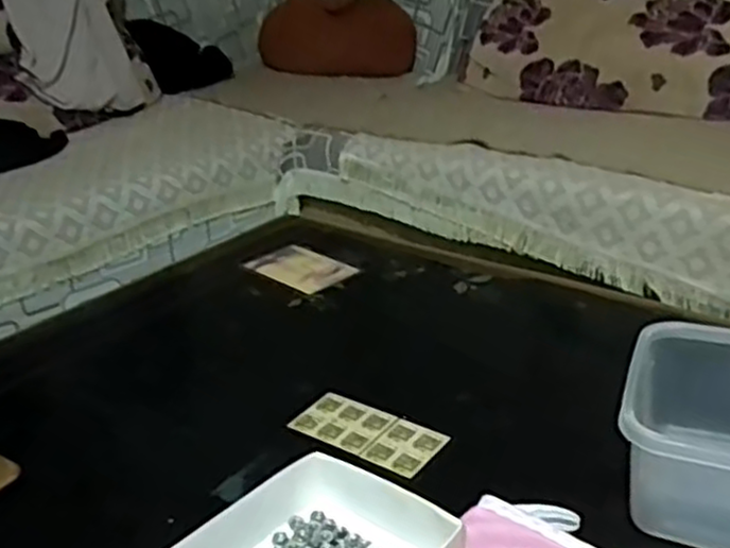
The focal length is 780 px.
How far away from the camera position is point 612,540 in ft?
1.69

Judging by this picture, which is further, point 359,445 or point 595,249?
point 595,249

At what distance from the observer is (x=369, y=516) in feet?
1.73

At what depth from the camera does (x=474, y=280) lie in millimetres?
902

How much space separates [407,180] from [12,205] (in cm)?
70.3

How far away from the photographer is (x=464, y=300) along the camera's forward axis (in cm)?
84.0

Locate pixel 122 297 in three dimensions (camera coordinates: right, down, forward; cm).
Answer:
(-26.3, 2.6, 84.2)

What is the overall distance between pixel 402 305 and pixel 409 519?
1.122 feet

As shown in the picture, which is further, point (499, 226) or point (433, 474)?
point (499, 226)

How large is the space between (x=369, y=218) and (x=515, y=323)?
0.90m

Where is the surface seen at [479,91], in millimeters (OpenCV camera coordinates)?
(269, -428, 1846)

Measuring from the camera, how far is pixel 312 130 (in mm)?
1631

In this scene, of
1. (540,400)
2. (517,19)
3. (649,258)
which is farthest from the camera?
(517,19)

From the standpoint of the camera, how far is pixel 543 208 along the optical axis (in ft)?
4.52

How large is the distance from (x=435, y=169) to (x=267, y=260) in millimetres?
624

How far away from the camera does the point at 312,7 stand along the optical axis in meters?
2.01

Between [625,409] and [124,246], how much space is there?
1.06 metres

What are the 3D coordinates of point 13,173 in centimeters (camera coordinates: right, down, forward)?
(-58.4, -16.6, 129.2)

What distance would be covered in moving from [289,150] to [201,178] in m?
0.23

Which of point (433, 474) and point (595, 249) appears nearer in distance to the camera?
point (433, 474)

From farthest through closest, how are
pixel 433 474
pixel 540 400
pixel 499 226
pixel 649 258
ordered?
pixel 499 226, pixel 649 258, pixel 540 400, pixel 433 474

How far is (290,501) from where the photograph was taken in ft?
1.76

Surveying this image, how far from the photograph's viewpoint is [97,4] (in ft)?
5.10
